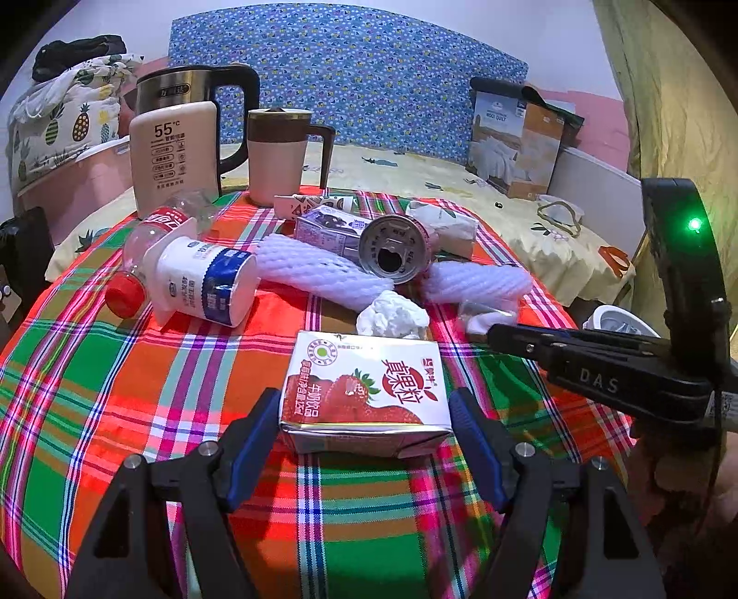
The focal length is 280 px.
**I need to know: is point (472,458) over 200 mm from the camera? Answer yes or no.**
no

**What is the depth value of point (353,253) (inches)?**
It's 9.1 in away.

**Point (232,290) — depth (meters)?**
Close to 0.150 m.

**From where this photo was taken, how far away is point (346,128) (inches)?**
Roughly 46.7 in.

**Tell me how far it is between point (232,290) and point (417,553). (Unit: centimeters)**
Close to 16.4 cm.

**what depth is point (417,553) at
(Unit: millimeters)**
The depth is 90 mm.

